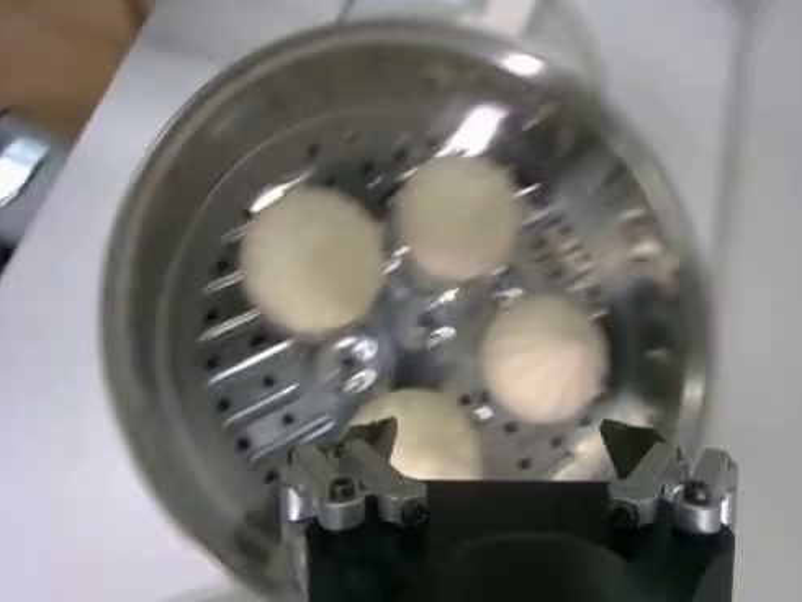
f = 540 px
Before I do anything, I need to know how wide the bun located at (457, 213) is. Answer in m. 0.074 meters
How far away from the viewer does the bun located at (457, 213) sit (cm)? 30.1 centimeters
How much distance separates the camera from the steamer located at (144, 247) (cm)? 23.3 centimeters
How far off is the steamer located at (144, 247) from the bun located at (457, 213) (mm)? 152 millimeters
